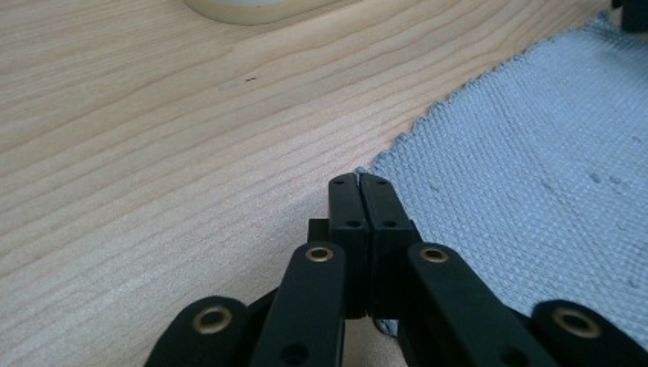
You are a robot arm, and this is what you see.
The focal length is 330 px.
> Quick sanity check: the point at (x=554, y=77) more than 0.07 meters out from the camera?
Yes.
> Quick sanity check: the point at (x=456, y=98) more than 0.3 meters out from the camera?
No.
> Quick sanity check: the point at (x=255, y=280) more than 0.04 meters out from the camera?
Yes.
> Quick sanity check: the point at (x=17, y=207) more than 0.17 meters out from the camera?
No.
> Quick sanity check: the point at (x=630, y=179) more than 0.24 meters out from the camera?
No.
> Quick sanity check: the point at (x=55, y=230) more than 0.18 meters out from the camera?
No.
